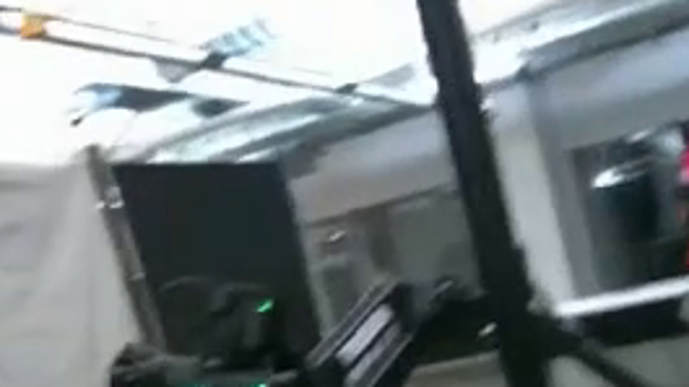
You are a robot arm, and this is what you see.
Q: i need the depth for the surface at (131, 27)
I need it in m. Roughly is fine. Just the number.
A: 3.73
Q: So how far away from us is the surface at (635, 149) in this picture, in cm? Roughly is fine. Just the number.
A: 484
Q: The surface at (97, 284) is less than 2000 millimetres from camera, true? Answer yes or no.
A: no
